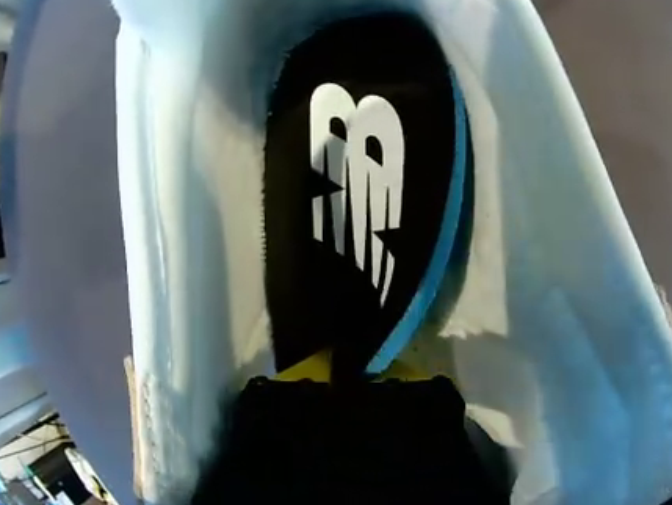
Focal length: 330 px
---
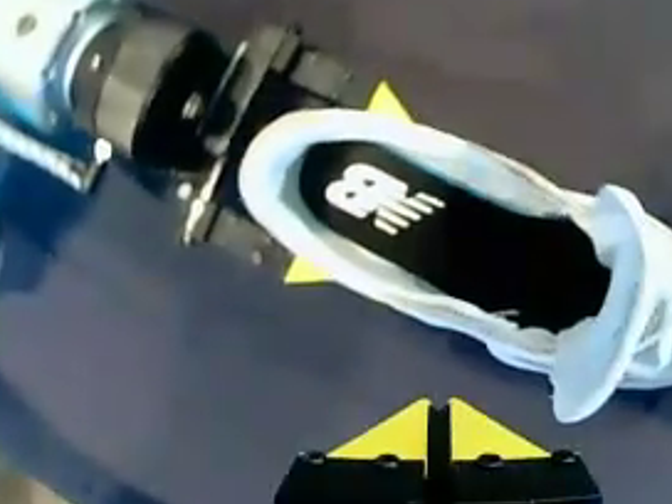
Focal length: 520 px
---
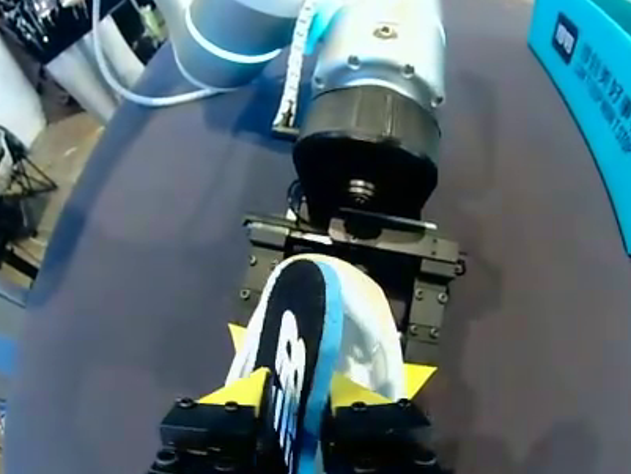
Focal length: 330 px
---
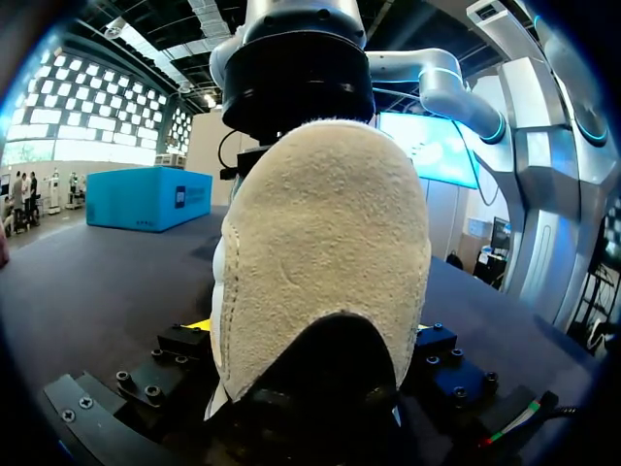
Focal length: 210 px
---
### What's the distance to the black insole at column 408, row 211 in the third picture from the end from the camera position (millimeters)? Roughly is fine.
Depth: 279 millimeters.

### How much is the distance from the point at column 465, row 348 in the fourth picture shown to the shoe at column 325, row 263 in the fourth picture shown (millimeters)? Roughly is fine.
About 179 millimeters, straight-line.

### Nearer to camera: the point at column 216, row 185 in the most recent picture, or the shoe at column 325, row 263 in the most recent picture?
The shoe at column 325, row 263 in the most recent picture is in front.

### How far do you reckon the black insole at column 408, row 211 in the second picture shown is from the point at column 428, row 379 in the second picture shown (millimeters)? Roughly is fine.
I get 117 millimeters.

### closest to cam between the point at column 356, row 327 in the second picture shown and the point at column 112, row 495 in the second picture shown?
The point at column 356, row 327 in the second picture shown is closest.

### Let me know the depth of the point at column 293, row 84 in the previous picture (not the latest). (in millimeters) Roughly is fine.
About 221 millimeters from the camera.

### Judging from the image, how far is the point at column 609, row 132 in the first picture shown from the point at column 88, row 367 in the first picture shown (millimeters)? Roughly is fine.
349 millimeters or so.

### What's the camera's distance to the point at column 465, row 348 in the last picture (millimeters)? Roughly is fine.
The camera is 122 millimeters from the point at column 465, row 348 in the last picture.

